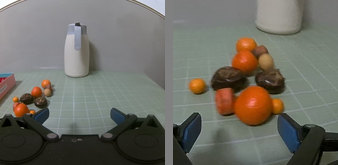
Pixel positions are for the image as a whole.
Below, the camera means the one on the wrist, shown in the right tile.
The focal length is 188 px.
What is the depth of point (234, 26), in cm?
52.2
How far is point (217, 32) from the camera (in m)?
0.479
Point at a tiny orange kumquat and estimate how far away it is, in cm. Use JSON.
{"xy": [277, 105], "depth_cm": 21.1}
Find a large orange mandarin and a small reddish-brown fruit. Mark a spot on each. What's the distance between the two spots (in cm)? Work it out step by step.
Large orange mandarin: pixel (253, 105), depth ≈ 18.6 cm
Small reddish-brown fruit: pixel (260, 49), depth ≈ 31.6 cm
Gap across the image ≈ 7.4 cm
Depth gap = 31.6 − 18.6 = 13.0 cm
Total distance = √(gap across the image² + depth gap²) = √(7.4² + 13.0²) = 15.0 cm
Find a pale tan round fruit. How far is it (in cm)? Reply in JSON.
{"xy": [266, 61], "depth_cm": 29.7}
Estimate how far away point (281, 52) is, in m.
0.374
